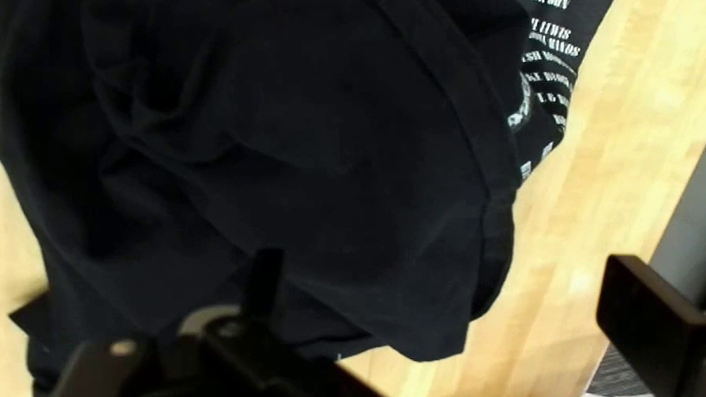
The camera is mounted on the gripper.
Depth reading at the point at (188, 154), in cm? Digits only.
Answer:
23.8
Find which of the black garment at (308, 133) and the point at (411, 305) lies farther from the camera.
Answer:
point at (411, 305)
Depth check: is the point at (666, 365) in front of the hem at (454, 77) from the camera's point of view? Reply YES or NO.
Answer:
YES
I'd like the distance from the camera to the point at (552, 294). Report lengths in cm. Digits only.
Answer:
46.9
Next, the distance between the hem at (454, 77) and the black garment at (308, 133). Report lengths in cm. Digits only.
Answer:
6.2
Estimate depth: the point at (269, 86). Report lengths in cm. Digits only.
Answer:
22.9
